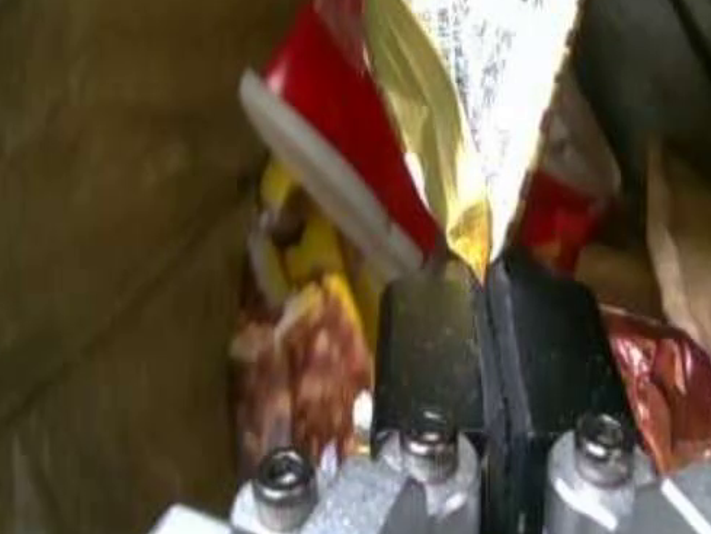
(1) Quick one: depth of point column 442, row 122? Answer in millimetres.
Solution: ~135 millimeters.
(2) Point column 457, row 26 is how far from the camera? Answer in millimetres.
Solution: ~131 millimeters.
(3) Distance of point column 495, row 173 from the lens? Answer in millimetres.
Solution: ~130 millimeters.
(4) How far off is point column 442, row 122 from point column 505, row 38? Answer in millimetres.
Solution: ~17 millimeters.
